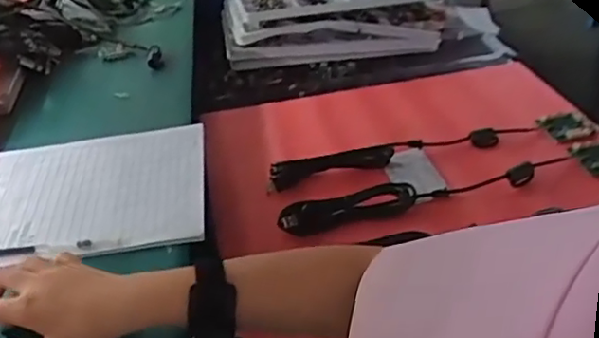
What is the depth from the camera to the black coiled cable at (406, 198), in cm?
72.7
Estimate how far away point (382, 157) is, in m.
0.778
